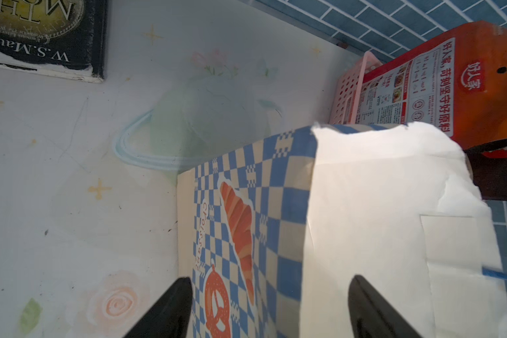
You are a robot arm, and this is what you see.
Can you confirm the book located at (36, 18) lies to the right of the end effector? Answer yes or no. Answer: No
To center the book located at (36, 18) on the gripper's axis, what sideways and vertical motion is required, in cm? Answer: 26.2 cm to the left and 10.4 cm up
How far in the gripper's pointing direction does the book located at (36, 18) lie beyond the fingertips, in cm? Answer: Approximately 22.6 cm
